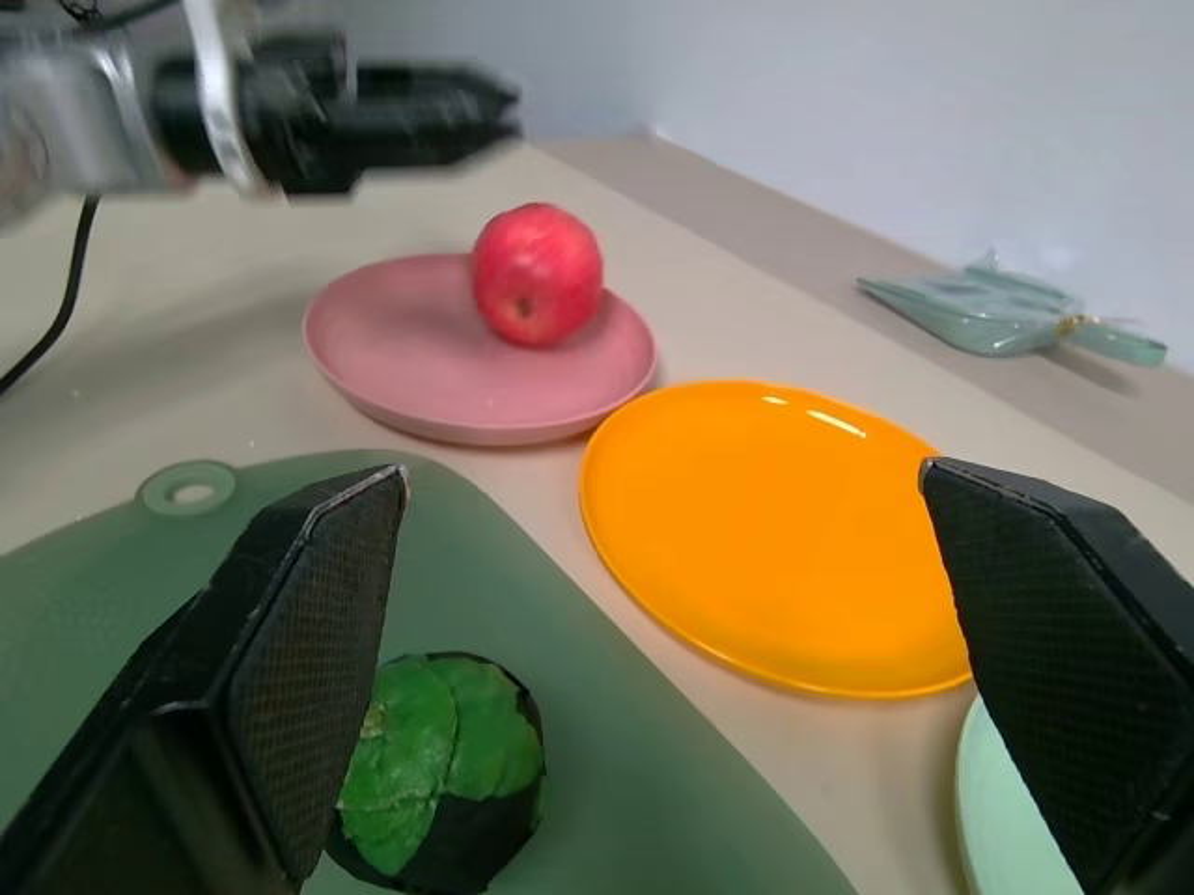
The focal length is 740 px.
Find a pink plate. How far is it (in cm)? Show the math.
Pixel: (396, 330)
Endpoints: (308, 309), (632, 397)
Span in the image = sqrt((632 - 308)^2 + (397 - 309)^2) = 336 px
Real span ≈ 18.8 cm
Depth = focal length * real span / span in the image = 740 * 18.8 / 336 = 41.4 cm
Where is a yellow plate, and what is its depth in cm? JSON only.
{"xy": [752, 511], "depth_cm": 34.0}
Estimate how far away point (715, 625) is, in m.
0.279
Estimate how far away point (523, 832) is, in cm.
19.0
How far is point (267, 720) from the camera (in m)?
0.062
